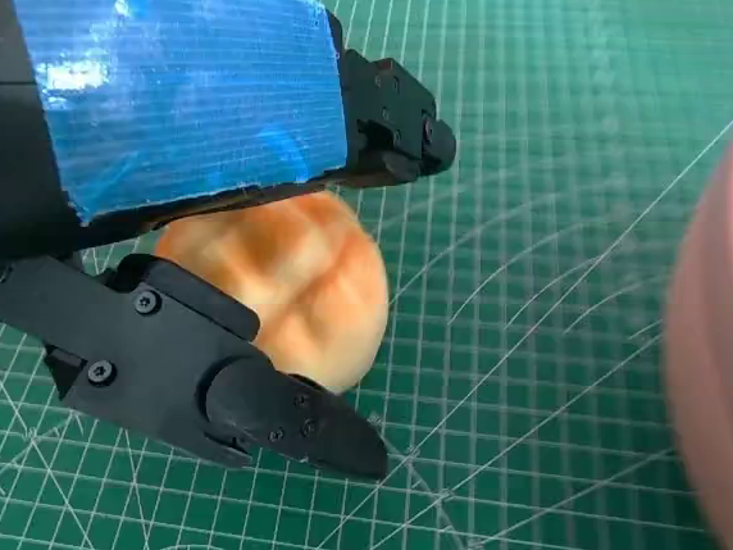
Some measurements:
From the lens, the surface at (543, 253) is about 189 mm away.
The surface at (602, 399) appears at a camera distance of 164 mm.
Seen from the camera, the surface at (433, 55) lies at a depth of 240 mm.
The surface at (667, 226) sits 193 mm from the camera.
The camera sees the surface at (554, 368) at a depth of 169 mm.
By my estimate, the surface at (520, 309) is 179 mm from the camera.
Looking through the camera, the surface at (497, 321) is about 177 mm away.
As the crow flies, the surface at (520, 309) to the surface at (554, 368) is 23 mm.
